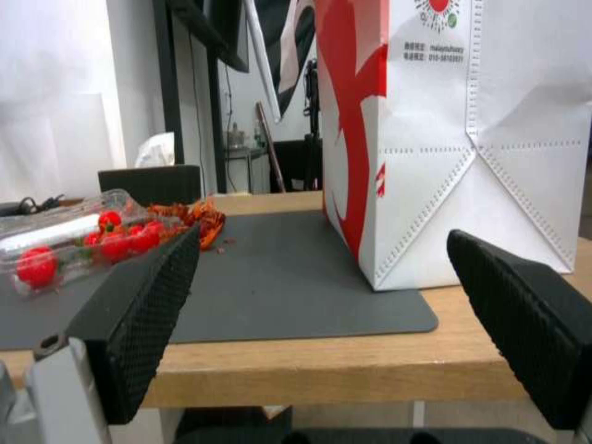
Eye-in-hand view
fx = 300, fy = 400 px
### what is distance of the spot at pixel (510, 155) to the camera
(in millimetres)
around 268 millimetres

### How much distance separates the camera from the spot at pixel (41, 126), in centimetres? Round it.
around 85 centimetres

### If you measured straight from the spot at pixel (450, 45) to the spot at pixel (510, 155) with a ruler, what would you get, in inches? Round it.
around 4 inches

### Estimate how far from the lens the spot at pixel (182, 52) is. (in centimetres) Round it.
around 106 centimetres

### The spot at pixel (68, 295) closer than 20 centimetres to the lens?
no

